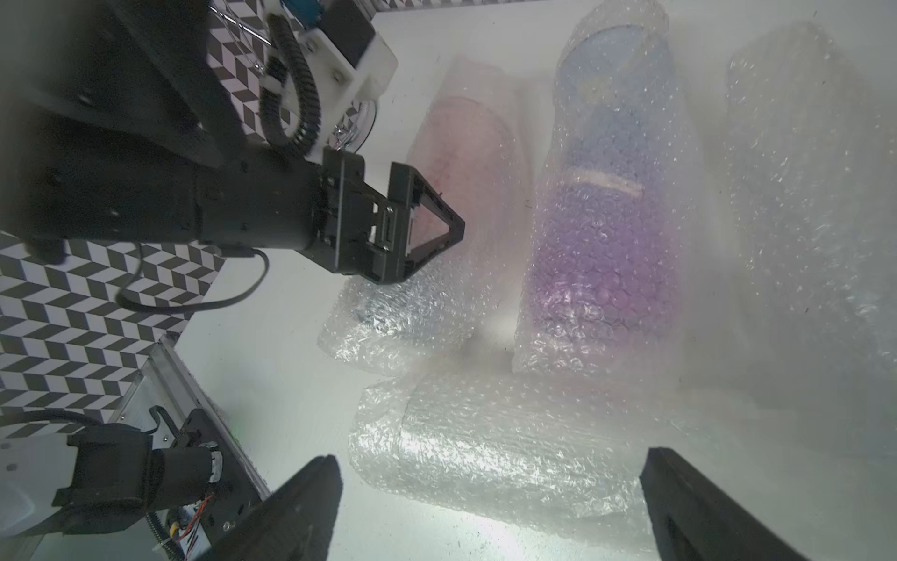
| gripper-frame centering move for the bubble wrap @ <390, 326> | left: 63mm, down: 62mm |
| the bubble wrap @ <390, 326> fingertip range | 191mm |
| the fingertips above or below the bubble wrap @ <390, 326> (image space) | below |
